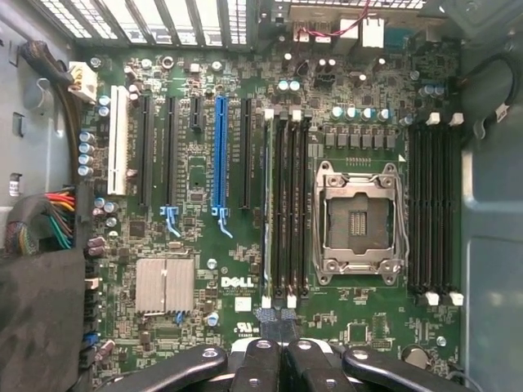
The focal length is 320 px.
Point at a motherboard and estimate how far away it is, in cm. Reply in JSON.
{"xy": [197, 175], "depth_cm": 26.8}
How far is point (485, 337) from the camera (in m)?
0.250
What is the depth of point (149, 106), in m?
0.258
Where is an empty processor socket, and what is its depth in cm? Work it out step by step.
Position in the image: (357, 219)
Edge pixels: (357, 173), (357, 273)
Size in pixels = 273 - 173 = 100 px
Real size ≈ 8.4 cm
Depth = focal length · real size / size in pixels = 320 · 8.4 / 100 = 26.9 cm
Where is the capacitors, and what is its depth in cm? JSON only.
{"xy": [292, 85], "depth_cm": 26.6}
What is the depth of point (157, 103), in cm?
26.8
